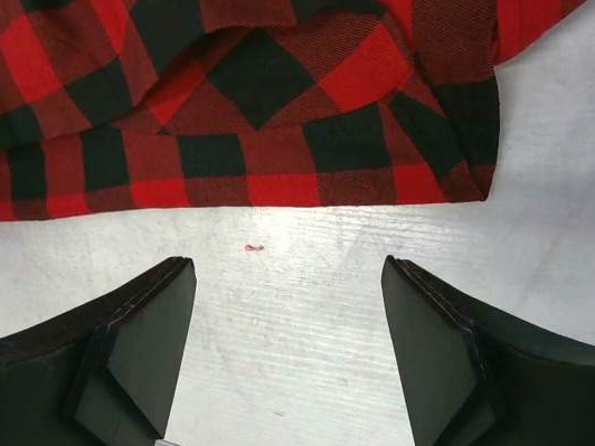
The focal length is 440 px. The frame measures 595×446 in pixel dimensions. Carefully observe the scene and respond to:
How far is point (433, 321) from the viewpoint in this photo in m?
0.102

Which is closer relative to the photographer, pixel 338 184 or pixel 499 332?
pixel 499 332

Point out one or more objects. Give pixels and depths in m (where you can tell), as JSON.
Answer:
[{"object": "tiny red thread", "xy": [256, 248]}, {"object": "bare table", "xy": [302, 342], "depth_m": 0.260}]

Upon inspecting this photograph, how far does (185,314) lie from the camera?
142 millimetres

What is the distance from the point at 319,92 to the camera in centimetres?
20.0

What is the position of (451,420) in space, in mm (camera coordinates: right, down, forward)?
(31, 40, 92)

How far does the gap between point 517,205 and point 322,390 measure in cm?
15.4

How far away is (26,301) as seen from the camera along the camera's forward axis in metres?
0.353

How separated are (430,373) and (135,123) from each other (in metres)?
0.206

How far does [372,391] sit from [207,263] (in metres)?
0.121

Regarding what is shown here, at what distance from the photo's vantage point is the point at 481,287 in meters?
0.209

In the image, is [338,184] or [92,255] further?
[92,255]

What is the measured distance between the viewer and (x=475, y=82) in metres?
0.169

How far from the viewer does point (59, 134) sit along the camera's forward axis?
266 mm

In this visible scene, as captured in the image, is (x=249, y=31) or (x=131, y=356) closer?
(x=131, y=356)

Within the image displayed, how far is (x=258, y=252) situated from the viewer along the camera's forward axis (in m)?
0.250

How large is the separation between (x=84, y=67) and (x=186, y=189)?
0.087 meters

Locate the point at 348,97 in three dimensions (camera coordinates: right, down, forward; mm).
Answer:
(23, -56, 195)
